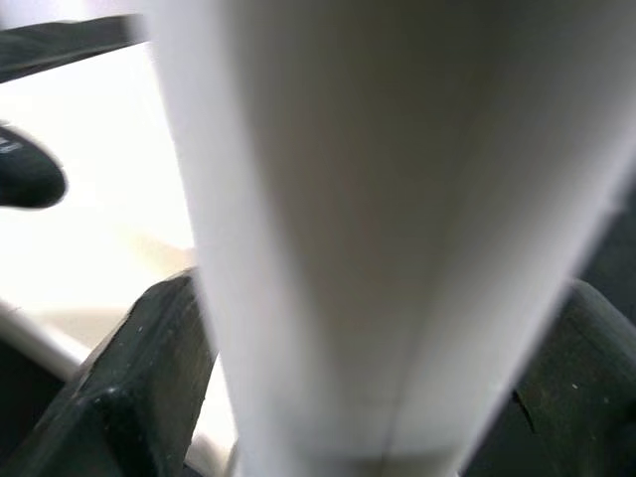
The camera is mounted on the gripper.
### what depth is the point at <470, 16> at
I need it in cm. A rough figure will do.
7 cm

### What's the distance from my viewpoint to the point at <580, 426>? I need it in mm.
66 mm

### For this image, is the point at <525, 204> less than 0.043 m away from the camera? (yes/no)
no

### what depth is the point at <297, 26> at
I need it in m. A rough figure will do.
0.08 m

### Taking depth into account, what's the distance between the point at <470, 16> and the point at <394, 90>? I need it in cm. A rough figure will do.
2 cm

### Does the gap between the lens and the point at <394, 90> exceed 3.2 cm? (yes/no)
yes

